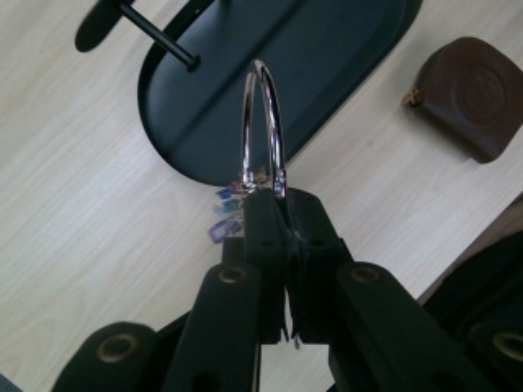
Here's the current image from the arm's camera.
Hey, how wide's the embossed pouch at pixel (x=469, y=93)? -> Roughly 10.7 cm.
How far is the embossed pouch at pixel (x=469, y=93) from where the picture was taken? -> Roughly 31.3 cm.
